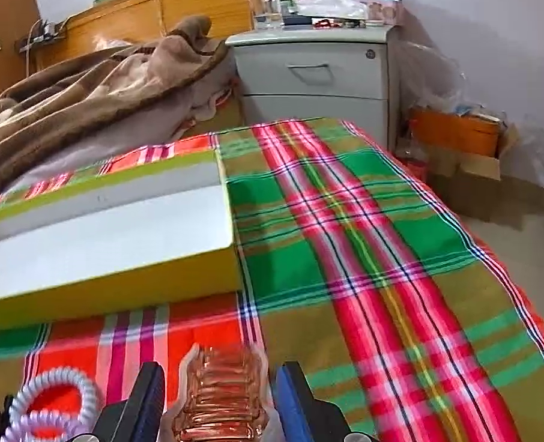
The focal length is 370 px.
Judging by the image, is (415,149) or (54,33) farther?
(54,33)

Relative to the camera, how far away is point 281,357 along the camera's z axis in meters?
0.175

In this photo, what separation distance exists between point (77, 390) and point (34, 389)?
0.026 metres

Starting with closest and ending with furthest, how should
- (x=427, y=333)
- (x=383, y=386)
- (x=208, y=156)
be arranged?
(x=383, y=386), (x=427, y=333), (x=208, y=156)

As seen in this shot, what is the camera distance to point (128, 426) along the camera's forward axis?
70 mm

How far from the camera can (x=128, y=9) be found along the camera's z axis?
1351 mm

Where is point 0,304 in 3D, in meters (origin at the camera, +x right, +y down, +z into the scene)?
(-0.171, 0.048, 0.185)

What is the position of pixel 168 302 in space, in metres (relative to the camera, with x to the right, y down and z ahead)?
(-0.062, 0.049, 0.214)

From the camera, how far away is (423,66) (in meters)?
0.981

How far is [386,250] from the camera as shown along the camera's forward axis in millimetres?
235

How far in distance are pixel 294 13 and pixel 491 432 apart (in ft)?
3.644

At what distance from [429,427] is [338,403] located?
4.4cm

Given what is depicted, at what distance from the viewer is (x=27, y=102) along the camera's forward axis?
43.15 inches

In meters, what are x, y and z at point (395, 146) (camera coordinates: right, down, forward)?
(0.355, -0.218, 1.003)

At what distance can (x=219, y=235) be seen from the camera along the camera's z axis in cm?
26.6

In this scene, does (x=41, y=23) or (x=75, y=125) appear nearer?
(x=75, y=125)

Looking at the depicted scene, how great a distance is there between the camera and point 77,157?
1.964ft

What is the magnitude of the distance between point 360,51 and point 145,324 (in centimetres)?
78.7

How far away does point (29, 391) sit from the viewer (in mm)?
152

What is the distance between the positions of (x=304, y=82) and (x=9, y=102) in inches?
44.37

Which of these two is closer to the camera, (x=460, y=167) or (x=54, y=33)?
(x=460, y=167)

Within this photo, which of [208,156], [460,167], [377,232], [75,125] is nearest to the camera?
[377,232]

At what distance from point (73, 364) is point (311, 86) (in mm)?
835
